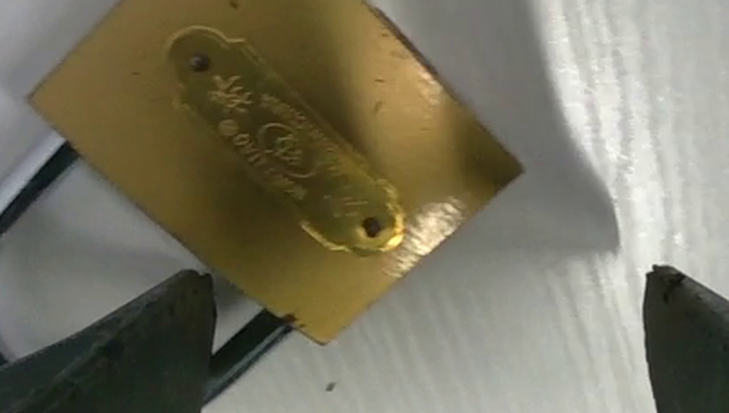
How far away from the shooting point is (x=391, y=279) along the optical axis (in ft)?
0.487

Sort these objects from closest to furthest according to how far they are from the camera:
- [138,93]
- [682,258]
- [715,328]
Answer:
1. [715,328]
2. [138,93]
3. [682,258]

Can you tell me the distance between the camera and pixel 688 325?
11.8 centimetres

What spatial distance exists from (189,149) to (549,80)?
6.6 cm

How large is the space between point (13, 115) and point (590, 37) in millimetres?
103

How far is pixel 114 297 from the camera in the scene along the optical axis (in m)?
0.154

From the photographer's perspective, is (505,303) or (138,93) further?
(505,303)

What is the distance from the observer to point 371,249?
0.146m

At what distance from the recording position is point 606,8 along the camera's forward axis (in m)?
0.137

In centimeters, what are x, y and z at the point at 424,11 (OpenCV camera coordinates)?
(1.1, -3.4, 13.6)

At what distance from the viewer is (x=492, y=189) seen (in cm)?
14.4

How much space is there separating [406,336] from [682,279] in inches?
2.25

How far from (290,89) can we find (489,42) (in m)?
0.036

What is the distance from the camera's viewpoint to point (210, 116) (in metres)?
0.136

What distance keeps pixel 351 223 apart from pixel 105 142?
0.044 metres

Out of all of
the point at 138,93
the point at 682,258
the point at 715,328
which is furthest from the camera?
the point at 682,258

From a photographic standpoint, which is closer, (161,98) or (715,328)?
(715,328)

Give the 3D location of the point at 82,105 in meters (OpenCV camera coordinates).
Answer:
(-0.047, -0.017, 0.135)

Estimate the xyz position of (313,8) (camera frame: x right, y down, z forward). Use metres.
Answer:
(-0.008, -0.033, 0.131)

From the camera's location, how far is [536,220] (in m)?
0.152

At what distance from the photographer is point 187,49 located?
0.433 ft
